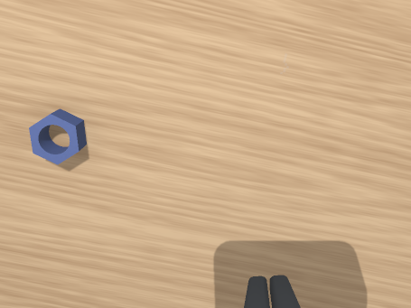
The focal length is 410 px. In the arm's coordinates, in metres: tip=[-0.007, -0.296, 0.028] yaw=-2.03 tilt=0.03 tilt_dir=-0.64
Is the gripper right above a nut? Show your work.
Nut: pixel (48, 146)
Where the gripper would land: (263, 251)
Gap right in the image ~ -0.061 m
Gap up in the image ~ 0.039 m
Image right, in the arm's axes = (cos(yaw), sin(yaw)) = (cos(-2.03), sin(-2.03)) = (-0.443, -0.896)
Image up, in the arm's axes = (-sin(yaw), cos(yaw)) = (0.896, -0.443)
Move = gap right * image right + gap up * image up = -0.061 * (-0.443, -0.896) + 0.039 * (0.896, -0.443) = (0.062, 0.037) m
Goal = tip + move = (-0.007, -0.296) + (0.062, 0.037) = (0.055, -0.259) m
Length of the move = sqrt(0.062**2 + 0.037**2) = 0.072 m
Lined up (within 0.02 m)? 0.072 >= 0.02, so no
